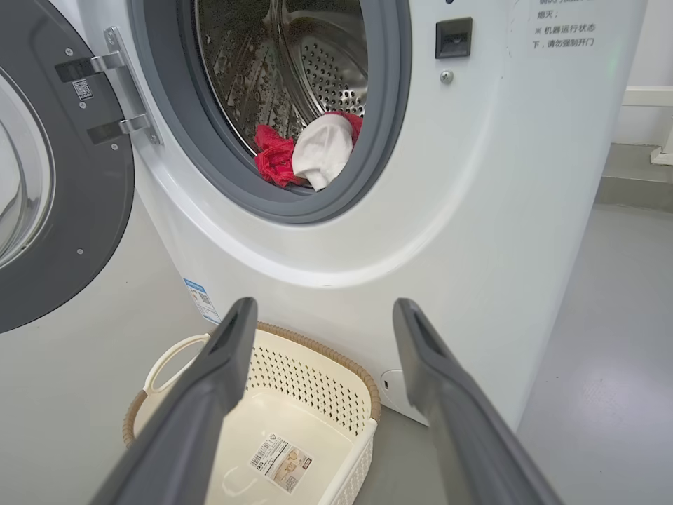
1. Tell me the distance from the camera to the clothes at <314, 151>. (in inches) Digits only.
16.9
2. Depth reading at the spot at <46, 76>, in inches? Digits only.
14.2
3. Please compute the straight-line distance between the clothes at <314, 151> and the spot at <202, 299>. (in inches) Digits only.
14.7
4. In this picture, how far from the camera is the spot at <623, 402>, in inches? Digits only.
18.9
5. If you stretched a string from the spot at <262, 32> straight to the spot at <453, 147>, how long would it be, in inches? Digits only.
22.3
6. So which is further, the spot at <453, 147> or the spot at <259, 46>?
spot at <259, 46>
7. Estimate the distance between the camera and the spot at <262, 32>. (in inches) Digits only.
26.0
